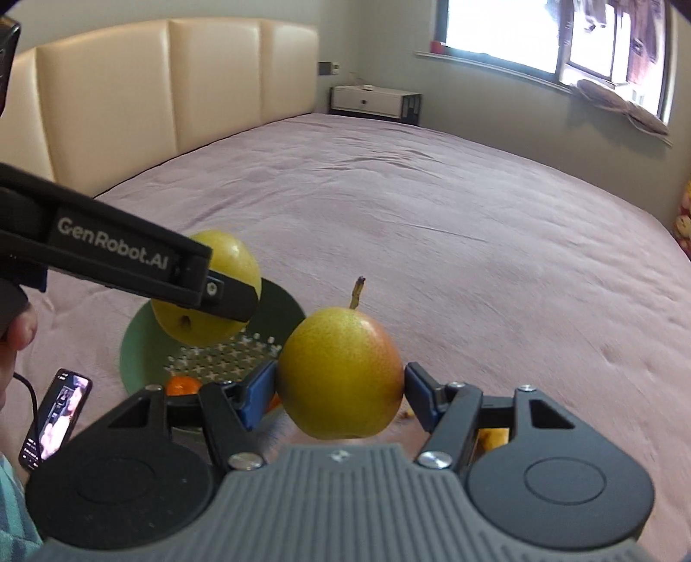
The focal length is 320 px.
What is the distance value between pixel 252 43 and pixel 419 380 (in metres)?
1.425

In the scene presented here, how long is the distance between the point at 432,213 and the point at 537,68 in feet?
5.941

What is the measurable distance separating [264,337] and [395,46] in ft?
7.371

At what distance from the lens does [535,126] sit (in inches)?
63.40

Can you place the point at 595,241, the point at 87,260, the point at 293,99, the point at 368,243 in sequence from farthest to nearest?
the point at 293,99 > the point at 595,241 > the point at 368,243 > the point at 87,260

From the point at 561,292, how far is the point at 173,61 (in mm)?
1261

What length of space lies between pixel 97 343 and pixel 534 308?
2.164 feet

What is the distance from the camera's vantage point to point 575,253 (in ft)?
1.951

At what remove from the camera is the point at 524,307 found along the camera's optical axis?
0.452 meters

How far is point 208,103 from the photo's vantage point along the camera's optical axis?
3.229 ft

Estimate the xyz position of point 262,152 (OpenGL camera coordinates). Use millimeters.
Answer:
(-261, 458, -979)

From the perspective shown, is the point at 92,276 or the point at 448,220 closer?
the point at 92,276

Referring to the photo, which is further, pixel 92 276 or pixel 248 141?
pixel 248 141

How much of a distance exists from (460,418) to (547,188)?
113.7 cm

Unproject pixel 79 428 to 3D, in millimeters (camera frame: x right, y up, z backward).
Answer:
(-309, -161, -261)

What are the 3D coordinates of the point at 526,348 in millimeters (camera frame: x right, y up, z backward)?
(254, -79, -388)

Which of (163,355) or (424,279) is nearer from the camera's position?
(163,355)

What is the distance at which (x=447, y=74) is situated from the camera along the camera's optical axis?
1.702 m

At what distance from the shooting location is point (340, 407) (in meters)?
0.117

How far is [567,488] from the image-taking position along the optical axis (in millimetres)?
41

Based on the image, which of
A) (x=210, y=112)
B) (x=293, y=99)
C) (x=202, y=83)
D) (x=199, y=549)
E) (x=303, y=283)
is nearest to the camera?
(x=199, y=549)

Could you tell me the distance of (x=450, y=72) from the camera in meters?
1.687

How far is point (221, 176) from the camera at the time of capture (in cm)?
81.4
